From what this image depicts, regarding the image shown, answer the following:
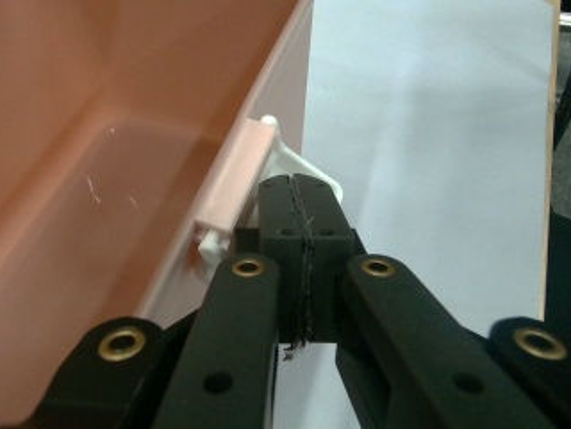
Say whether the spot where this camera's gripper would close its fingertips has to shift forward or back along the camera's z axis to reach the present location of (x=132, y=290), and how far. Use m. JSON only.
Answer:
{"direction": "forward", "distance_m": 0.101}

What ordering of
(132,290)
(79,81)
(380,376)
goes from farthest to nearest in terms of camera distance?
1. (79,81)
2. (132,290)
3. (380,376)

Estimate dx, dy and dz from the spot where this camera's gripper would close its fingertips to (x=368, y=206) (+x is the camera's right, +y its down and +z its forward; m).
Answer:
(0.051, 0.000, 0.130)

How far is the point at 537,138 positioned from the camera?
265mm

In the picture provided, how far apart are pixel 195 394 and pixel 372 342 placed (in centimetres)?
3.1

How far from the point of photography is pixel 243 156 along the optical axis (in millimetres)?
83

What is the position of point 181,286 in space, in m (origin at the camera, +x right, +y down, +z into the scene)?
(-0.022, 0.015, 0.081)

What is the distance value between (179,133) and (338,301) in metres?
0.217

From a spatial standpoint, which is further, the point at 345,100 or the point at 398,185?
the point at 345,100

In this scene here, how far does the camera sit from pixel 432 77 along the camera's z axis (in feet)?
0.970

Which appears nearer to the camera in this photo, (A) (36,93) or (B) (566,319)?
(A) (36,93)

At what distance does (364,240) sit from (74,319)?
0.543 ft

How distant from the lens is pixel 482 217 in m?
0.235

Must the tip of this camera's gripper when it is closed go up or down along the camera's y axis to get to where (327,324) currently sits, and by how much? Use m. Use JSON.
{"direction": "down", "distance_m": 0.028}

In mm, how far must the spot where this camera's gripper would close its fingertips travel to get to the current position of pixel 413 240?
141

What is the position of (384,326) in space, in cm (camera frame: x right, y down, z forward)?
(1.6, 1.8, 6.2)

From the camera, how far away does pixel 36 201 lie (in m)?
0.230

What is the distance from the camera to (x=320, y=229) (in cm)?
8.7

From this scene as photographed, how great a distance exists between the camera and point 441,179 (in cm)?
24.8

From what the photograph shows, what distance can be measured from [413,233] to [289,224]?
0.159m

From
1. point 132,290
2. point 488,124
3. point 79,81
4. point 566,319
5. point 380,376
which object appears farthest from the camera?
point 566,319

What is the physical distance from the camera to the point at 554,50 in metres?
0.311

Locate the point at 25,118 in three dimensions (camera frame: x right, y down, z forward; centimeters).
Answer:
(-14.8, -5.5, 21.3)

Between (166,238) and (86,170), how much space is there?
0.261 feet

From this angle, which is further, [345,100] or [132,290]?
[345,100]

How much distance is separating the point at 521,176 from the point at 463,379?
0.778 ft

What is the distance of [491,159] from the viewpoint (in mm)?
256
